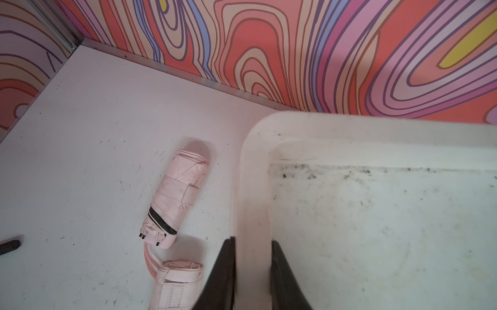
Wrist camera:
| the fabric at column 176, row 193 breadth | 64 mm |
